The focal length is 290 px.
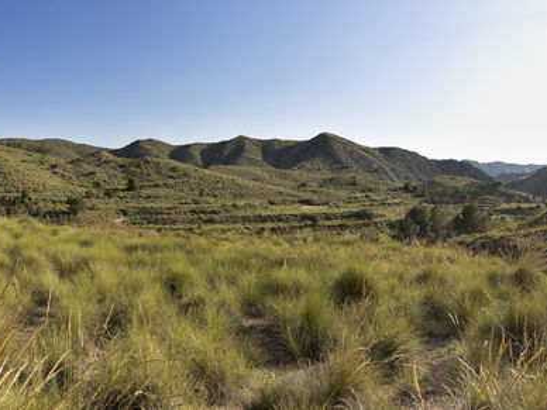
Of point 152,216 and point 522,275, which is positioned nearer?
point 522,275

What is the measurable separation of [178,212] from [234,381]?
4864cm

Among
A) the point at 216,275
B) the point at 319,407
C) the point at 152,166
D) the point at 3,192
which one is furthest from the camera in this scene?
the point at 152,166

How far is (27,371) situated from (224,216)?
153ft

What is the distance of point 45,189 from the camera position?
44.8m

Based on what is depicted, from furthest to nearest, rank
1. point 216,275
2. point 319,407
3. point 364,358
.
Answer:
point 216,275 → point 364,358 → point 319,407

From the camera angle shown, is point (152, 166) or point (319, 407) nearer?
point (319, 407)

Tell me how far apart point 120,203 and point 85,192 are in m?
8.09

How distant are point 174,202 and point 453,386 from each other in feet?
186

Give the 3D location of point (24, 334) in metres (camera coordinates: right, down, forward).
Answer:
(-2.25, 1.17, 2.39)

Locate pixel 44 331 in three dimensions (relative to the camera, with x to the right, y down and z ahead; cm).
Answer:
(-192, 106, 222)

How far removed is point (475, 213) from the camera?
41.8m

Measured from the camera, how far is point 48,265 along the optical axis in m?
3.78

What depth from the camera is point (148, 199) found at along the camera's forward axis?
5364cm

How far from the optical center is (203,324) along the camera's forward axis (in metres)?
2.55

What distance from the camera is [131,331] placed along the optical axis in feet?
6.90

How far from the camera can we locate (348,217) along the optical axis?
5512cm

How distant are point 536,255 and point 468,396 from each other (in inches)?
171

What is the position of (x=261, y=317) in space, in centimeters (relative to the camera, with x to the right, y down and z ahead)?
(-16, 127, 324)

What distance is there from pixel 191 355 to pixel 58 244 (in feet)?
15.6

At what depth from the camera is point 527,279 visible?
4.31 meters

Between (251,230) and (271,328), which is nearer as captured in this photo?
(271,328)

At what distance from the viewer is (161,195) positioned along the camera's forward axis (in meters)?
57.4
